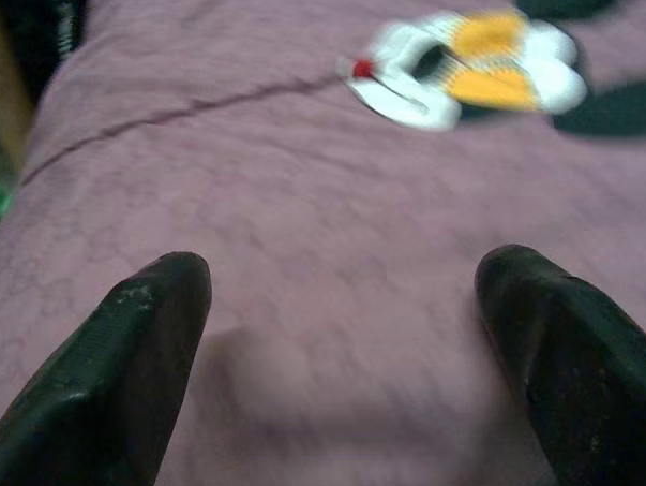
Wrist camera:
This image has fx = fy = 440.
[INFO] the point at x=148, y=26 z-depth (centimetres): 25.4
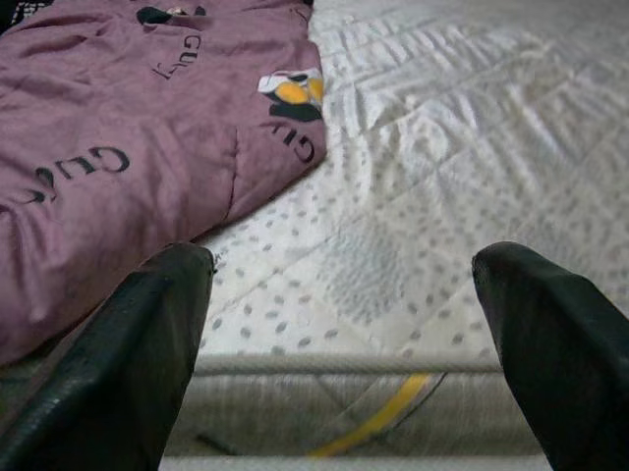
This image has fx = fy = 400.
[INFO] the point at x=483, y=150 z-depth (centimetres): 42.4
